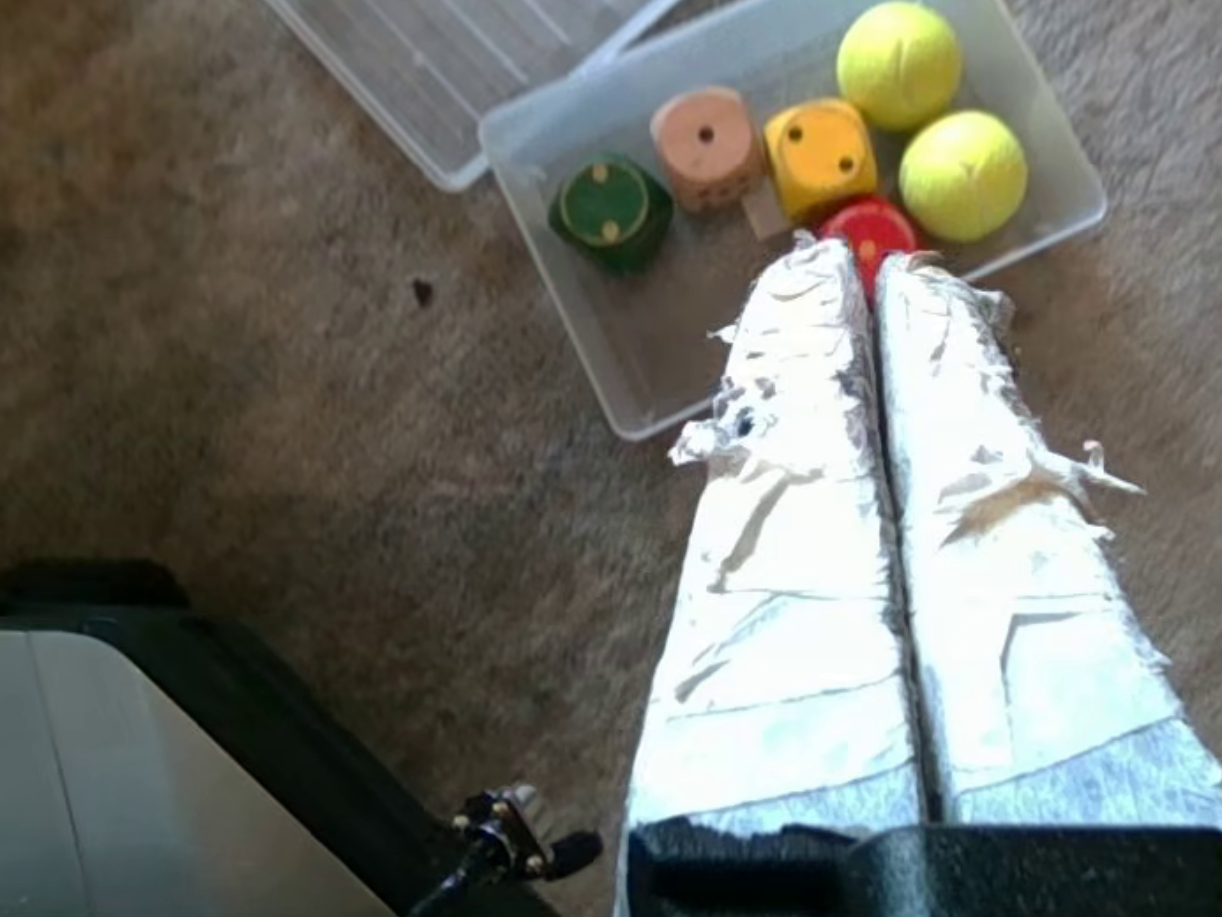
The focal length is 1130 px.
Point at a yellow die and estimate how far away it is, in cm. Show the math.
Position in the image: (813, 138)
Edge pixels: (804, 103), (834, 204)
Span in the image = sqrt((834 - 804)^2 + (204 - 103)^2) = 105 px
Actual span ≈ 5.6 cm
Distance from the camera = focal length * actual span / span in the image = 1130 * 5.6 / 105 = 60.3 cm
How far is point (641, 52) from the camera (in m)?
0.58
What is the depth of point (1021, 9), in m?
0.65
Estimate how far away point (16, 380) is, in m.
0.63
